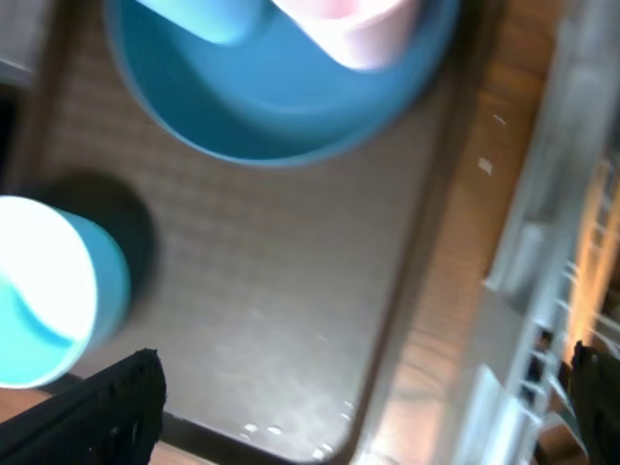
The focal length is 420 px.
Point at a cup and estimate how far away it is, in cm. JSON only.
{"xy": [39, 271], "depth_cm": 30.5}
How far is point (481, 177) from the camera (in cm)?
26.1
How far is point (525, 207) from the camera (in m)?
0.21
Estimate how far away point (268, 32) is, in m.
0.28
